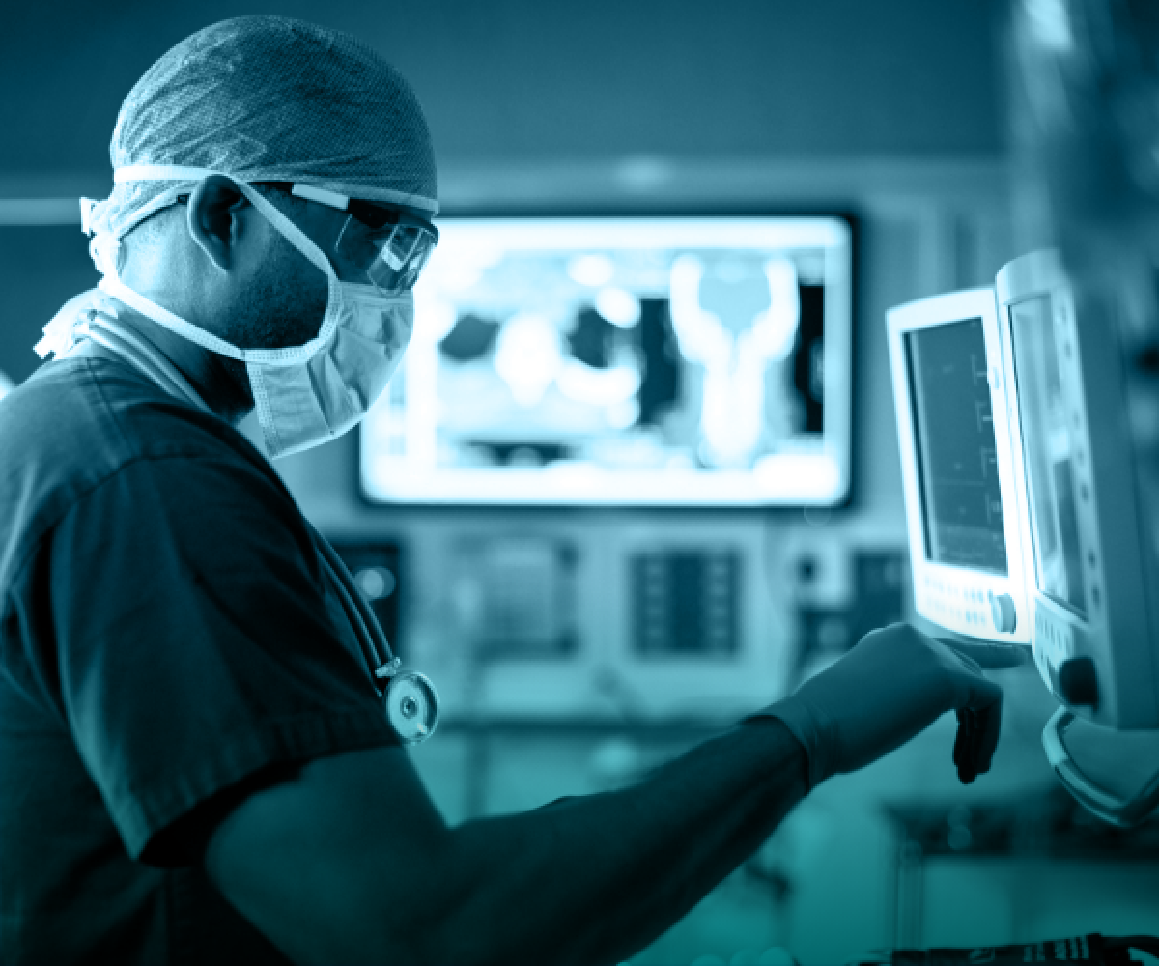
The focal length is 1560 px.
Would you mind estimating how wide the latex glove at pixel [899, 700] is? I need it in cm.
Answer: Roughly 11.7 cm.
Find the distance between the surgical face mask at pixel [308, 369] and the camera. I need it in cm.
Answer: Roughly 110.8 cm.
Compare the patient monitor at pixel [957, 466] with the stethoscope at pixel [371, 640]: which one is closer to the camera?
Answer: The stethoscope.
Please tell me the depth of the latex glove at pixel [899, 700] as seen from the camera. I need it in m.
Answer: Roughly 1.049 m.
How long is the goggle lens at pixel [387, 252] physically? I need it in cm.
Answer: Roughly 6.7 cm.
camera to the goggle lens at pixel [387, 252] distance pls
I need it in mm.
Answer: Roughly 1113 mm.
